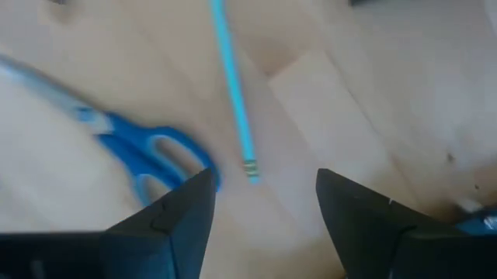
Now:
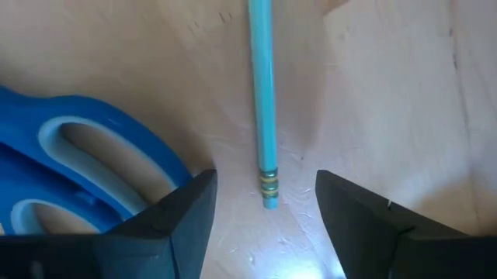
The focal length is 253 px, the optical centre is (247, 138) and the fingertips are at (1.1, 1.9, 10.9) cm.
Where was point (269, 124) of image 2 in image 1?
[247, 136]
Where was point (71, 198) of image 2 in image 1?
[160, 174]
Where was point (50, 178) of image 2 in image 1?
[148, 165]
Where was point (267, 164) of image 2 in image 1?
[246, 156]
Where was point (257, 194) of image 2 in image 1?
[245, 175]
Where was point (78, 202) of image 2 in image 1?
[163, 176]
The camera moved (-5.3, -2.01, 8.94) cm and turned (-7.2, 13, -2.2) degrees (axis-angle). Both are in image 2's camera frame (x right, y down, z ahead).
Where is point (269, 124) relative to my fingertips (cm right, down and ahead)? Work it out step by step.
Same point in image 1: (247, 136)
Lens distortion: small
Without the rotation = (247, 136) rotated by (7.2, -13, 2.2) degrees = (189, 102)
Disparity in x = 189 − 269 = -80 px
Pixels from centre = 189 − 247 = -58 px
Depth = (focal length × move right − pixels from centre × move ahead) ÷ disparity = (253 × (-5.3) − (-58) × 8.94) ÷ (-80) = (-1340.9 − (-518.52)) ÷ (-80) = -822.38 ÷ (-80) = 10.3 cm
Right of the camera = (x − centre x) × depth ÷ focal length = (269 − 247) × 10.3 ÷ 253 = 0.9 cm
Down from the camera = (y − centre y) × depth ÷ focal length = (124 − 138) × 10.3 ÷ 253 = -0.6 cm
From the fingertips = (right, down, depth) − fingertips = (0.9, -0.6, 10.3) − (1.1, 1.9, 10.9) = (-0.2, -2.5, -0.6) cm
Between the fingers? no
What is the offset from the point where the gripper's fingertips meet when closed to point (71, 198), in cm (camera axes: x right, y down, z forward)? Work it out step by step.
Same point in image 1: (160, 174)
Lens distortion: small
Without the rotation = (160, 174) rotated by (7.2, -13, 2.2) degrees = (89, 139)
Disparity in y = 139 − 198 = -59 px
Pixels from centre = 139 − 138 = 1 px
Depth = (focal length × move down − pixels from centre × move ahead) ÷ disparity = (253 × (-2.01) − 1 × 8.94) ÷ (-59) = (-508.53 − 8.94) ÷ (-59) = -517.47 ÷ (-59) = 8.8 cm
Right of the camera = (x − centre x) × depth ÷ focal length = (71 − 247) × 8.8 ÷ 253 = -6.1 cm
Down from the camera = (y − centre y) × depth ÷ focal length = (198 − 138) × 8.8 ÷ 253 = 2.1 cm
From the fingertips = (right, down, depth) − fingertips = (-6.1, 2.1, 8.8) − (1.1, 1.9, 10.9) = (-7.2, 0.2, -2.1) cm
Between the fingers? no
